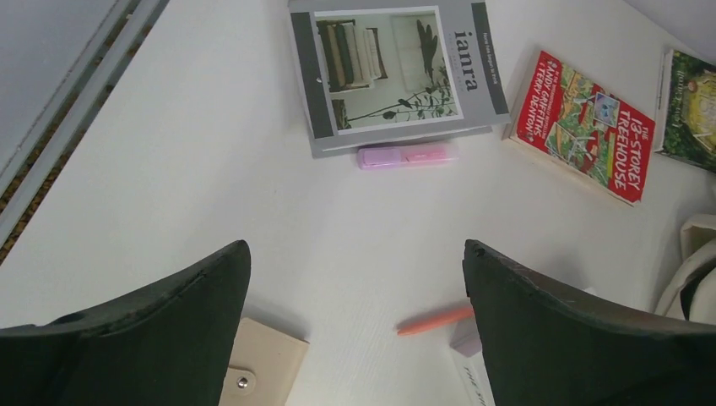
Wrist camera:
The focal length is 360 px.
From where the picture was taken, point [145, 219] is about 34.4 cm away.
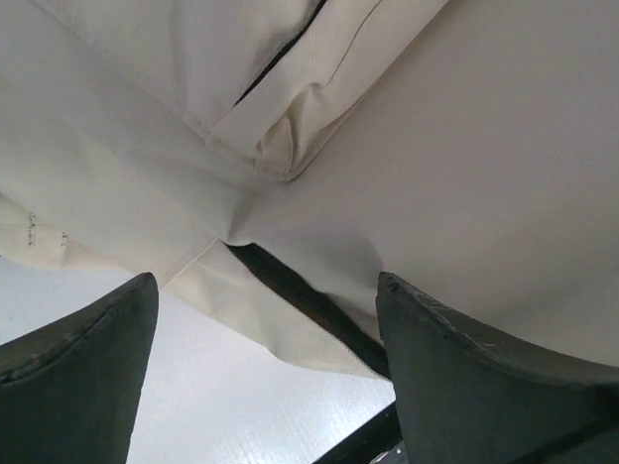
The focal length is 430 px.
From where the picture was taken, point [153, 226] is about 17.3 cm away.
